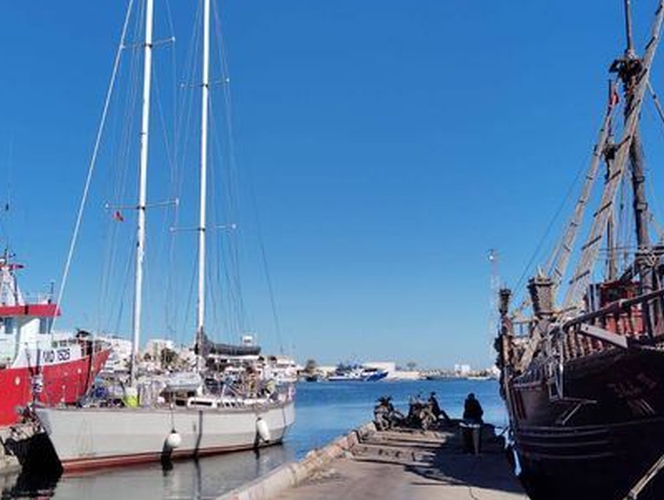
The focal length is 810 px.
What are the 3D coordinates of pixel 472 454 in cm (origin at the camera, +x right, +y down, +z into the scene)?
(366, 535, 2195)

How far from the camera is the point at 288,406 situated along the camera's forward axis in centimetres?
4253

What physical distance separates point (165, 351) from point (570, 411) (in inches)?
1069

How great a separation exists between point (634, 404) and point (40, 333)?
1094 inches

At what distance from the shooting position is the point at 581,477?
1767cm

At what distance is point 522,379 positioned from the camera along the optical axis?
69.8 ft

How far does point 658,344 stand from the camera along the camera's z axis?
1382 centimetres

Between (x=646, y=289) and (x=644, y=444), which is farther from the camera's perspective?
(x=646, y=289)

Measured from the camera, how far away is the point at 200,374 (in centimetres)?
3521

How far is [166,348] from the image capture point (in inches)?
1643

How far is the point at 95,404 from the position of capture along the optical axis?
95.2 feet

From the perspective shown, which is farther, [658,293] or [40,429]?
[40,429]

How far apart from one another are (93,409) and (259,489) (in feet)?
50.2

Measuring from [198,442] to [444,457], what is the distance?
536 inches

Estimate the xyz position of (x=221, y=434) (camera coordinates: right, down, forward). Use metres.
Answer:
(-4.56, 7.55, 33.68)

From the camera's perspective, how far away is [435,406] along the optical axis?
34.3 meters

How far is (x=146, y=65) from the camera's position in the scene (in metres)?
33.1

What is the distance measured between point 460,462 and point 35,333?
73.6 ft

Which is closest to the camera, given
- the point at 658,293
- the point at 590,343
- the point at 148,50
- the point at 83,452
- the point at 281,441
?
the point at 658,293

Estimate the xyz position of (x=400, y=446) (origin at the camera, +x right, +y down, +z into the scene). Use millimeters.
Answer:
(2006, 5764, 24503)

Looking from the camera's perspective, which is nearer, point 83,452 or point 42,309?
point 83,452

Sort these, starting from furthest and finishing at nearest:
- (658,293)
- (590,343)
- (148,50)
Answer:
1. (148,50)
2. (590,343)
3. (658,293)

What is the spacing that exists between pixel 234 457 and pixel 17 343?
34.9ft
